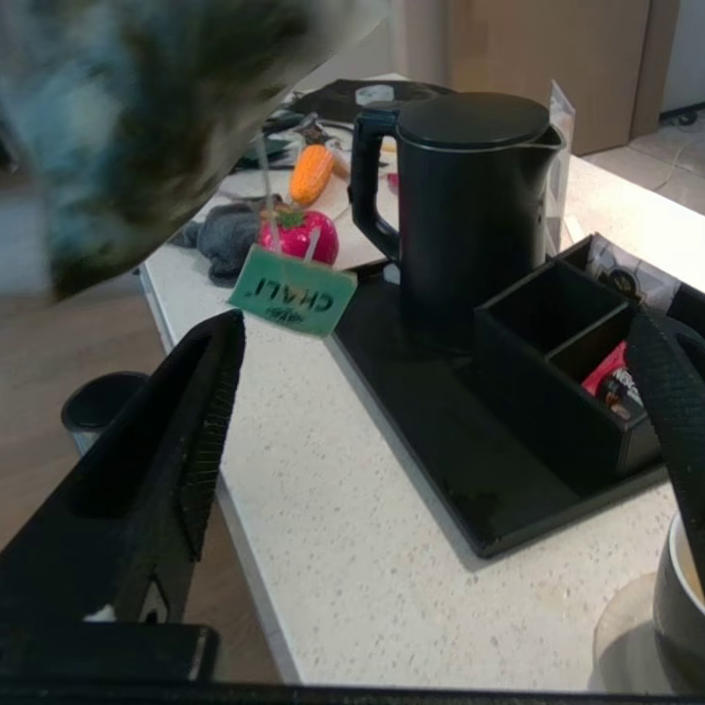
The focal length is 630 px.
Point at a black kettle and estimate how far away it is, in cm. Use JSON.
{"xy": [477, 138], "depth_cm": 46.0}
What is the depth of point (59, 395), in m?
1.840
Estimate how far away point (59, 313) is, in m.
2.180
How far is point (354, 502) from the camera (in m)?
0.448
